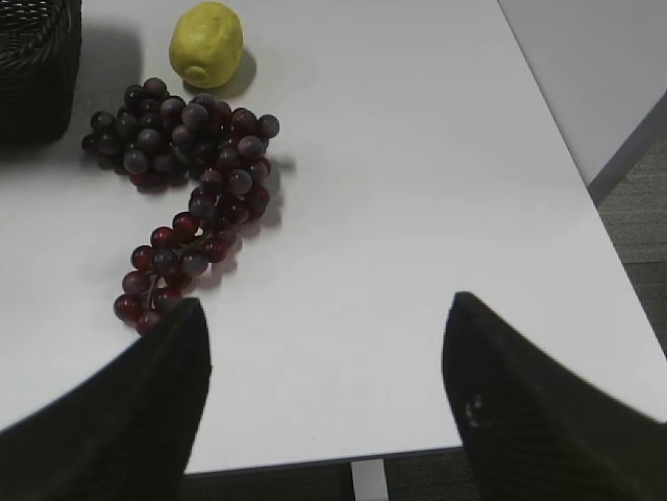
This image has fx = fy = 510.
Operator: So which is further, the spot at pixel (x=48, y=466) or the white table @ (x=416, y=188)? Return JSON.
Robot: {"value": "white table @ (x=416, y=188)"}
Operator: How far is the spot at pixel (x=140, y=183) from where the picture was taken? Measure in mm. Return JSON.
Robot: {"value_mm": 452}
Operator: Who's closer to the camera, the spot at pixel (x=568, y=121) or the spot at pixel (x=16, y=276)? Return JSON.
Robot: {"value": "spot at pixel (x=16, y=276)"}
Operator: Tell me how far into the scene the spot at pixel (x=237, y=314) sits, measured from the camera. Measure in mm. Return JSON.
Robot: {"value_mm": 386}
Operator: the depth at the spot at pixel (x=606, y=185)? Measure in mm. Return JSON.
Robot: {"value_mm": 470}
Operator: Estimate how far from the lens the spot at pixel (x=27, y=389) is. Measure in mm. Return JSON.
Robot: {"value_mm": 350}
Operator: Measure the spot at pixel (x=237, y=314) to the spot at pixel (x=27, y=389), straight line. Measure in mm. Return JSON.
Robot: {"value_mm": 147}
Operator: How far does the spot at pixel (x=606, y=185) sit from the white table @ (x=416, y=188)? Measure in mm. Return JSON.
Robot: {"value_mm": 173}
